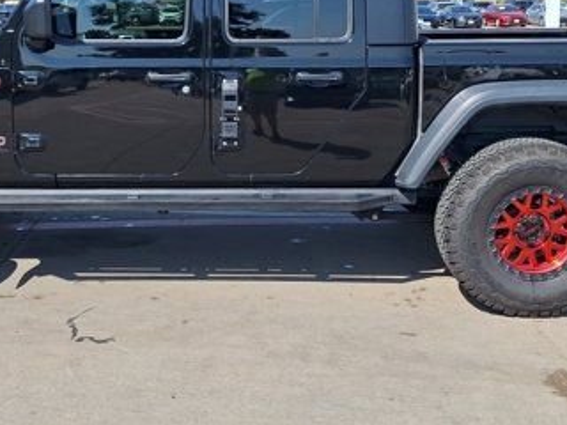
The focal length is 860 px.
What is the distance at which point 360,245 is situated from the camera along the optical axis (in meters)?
5.94

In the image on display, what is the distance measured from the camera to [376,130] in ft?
15.1

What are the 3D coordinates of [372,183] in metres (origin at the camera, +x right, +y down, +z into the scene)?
(0.49, -0.17, 4.78)

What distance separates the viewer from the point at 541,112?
184 inches

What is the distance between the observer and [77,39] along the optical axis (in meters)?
4.50

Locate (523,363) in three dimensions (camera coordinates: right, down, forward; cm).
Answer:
(111, 69, 410)

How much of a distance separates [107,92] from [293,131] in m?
1.01

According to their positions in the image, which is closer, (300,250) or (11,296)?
(11,296)

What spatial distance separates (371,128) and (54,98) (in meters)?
1.71

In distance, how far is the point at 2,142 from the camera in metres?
4.58

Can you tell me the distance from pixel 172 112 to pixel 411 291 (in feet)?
5.72

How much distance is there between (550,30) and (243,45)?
7.72 ft

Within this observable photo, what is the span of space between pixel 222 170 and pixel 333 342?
110 cm

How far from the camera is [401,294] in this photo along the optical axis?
16.4ft

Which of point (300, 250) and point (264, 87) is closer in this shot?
point (264, 87)

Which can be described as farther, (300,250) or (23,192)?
(300,250)

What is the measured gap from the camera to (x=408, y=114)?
4589 millimetres

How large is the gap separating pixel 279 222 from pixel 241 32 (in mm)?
2211

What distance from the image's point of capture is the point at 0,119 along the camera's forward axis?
4542 mm

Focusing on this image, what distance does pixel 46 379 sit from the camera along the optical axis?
386cm

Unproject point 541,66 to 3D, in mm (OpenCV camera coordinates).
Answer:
(1343, -763, 4467)
